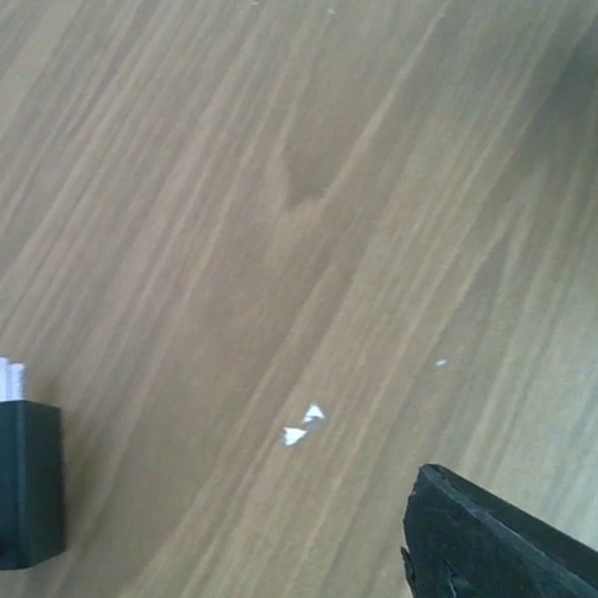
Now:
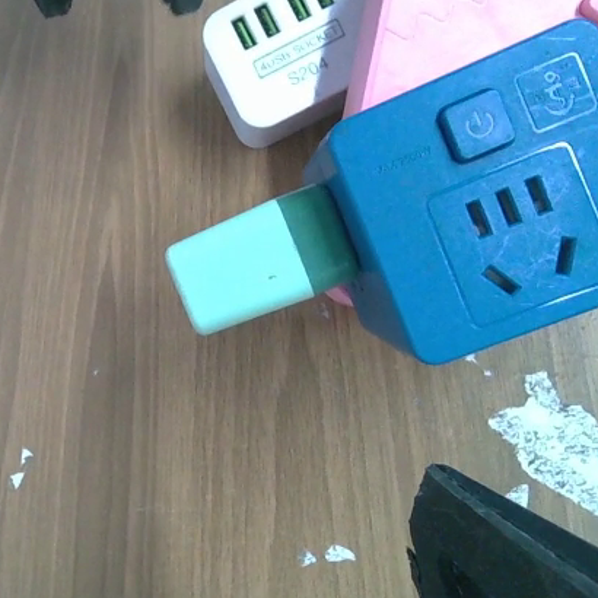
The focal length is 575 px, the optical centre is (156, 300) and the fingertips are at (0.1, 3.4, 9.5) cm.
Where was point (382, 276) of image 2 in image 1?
out of view
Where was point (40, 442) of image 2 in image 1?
[338, 407]
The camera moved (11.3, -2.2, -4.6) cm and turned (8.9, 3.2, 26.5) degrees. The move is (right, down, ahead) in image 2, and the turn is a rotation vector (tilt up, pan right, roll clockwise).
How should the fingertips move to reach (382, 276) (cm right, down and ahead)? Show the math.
Same point in image 1: out of view, so can't triangulate
Estimated depth ≈ 12.6 cm
Right of the camera = (x - centre x) · depth / focal length = (382 - 156) · 12.6 / 575 = 5.0 cm
Down from the camera = (y - centre y) · depth / focal length = (276 - 300) · 12.6 / 575 = -0.5 cm
From the fingertips = (right, down, depth) - fingertips = (5.0, -0.5, 12.6) - (0.1, 3.4, 9.5) = (4.9, -3.9, 3.1) cm
Would closing now pinch that exact spot? no
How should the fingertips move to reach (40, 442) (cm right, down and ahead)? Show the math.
Same point in image 1: (338, 407)
Lens distortion: small
Without the rotation = (338, 407) rotated by (-8.9, -3.2, -26.5) degrees = (358, 409)
Shift in x = 358 - 40 = 318 px
Pixels from centre = 358 - 156 = 202 px
Depth = (focal length · move right - pixels from centre · move ahead) / shift = (575 · 11.3 - 202 · (-4.6)) / 318 = (6497.5 - (-929.2)) / 318 = 7426.7 / 318 = 23.4 cm
Right of the camera = (x - centre x) · depth / focal length = (40 - 156) · 23.4 / 575 = -4.7 cm
Down from the camera = (y - centre y) · depth / focal length = (442 - 300) · 23.4 / 575 = 5.8 cm
From the fingertips = (right, down, depth) - fingertips = (-4.7, 5.8, 23.4) - (0.1, 3.4, 9.5) = (-4.8, 2.4, 13.9) cm
Would closing now pinch that exact spot? no
